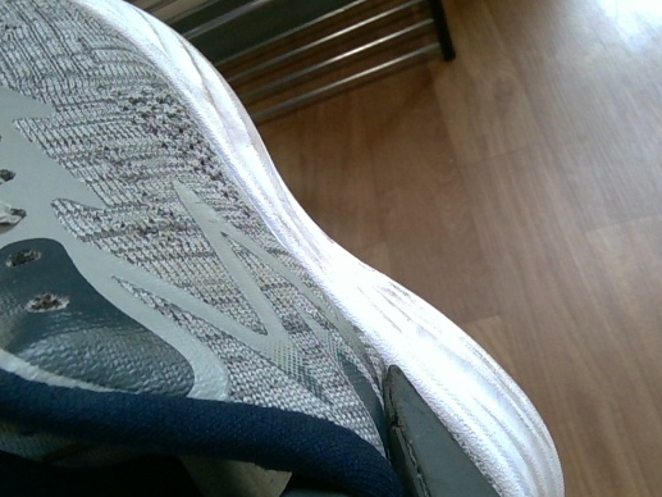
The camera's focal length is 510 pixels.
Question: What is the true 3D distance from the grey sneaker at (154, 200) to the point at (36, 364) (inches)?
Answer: roughly 2 inches

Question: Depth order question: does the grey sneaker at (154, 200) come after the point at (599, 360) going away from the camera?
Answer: no

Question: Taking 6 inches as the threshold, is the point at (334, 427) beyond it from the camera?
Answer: no

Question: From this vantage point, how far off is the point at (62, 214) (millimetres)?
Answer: roughly 90 millimetres

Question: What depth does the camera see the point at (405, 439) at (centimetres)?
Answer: roughly 7 centimetres

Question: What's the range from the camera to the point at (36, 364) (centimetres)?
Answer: roughly 6 centimetres

